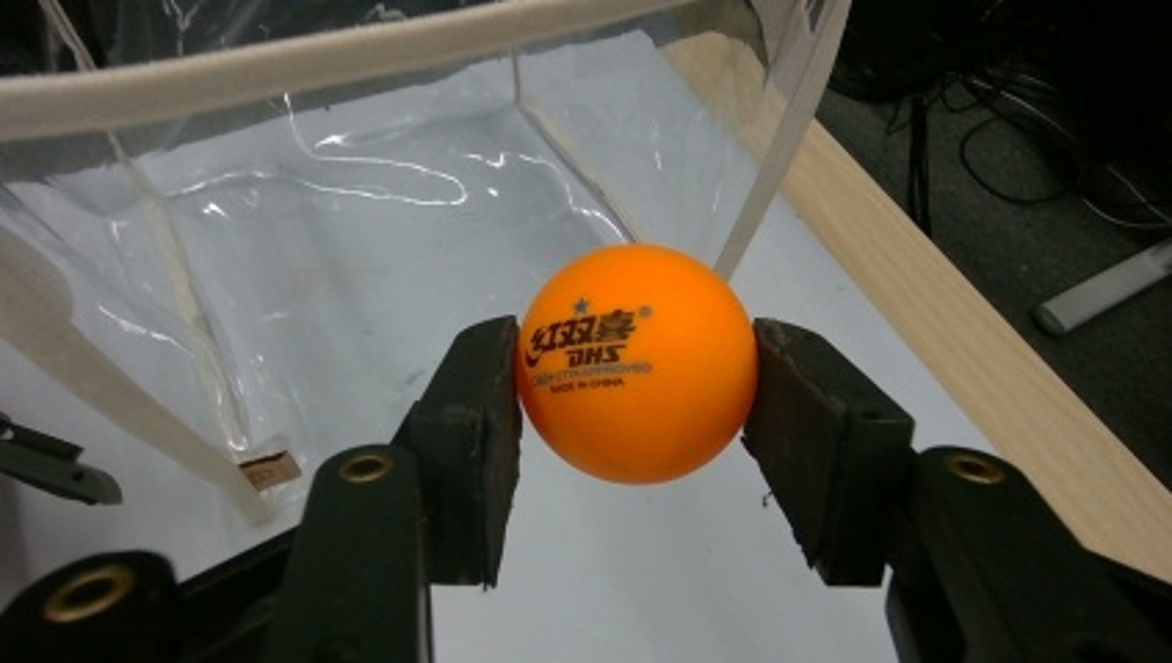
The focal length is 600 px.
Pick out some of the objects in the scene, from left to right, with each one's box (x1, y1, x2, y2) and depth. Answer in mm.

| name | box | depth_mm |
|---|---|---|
| clear plastic bin | [0, 0, 849, 522] | 331 |
| black cable | [907, 97, 932, 238] | 1324 |
| white plastic bar | [1034, 240, 1172, 334] | 1178 |

